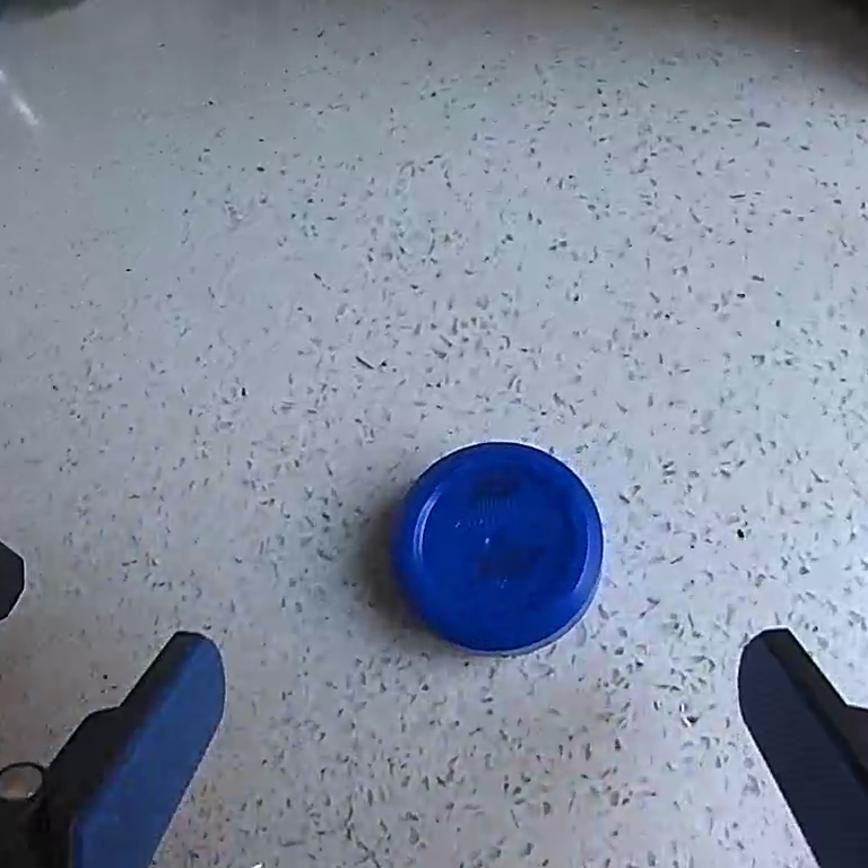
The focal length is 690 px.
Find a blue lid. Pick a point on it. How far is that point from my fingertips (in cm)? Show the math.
Where the fingertips would meet: at (490, 634), depth ≈ 12.9 cm
Blue lid: at (498, 544), depth ≈ 13.4 cm
Ahead = object depth - fingertip depth = 13.4 - 12.9 = 0.5 cm
Right of the fingertips ≈ 0.2 cm
Down from the fingertips ≈ -1.7 cm
Total distance = sqrt(ahead^2 + right^2 + down^2) = sqrt(0.5^2 + 0.2^2 + (-1.7)^2) = 1.8 cm
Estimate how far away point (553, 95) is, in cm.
19.8
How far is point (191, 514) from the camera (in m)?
0.166
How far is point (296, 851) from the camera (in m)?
0.133
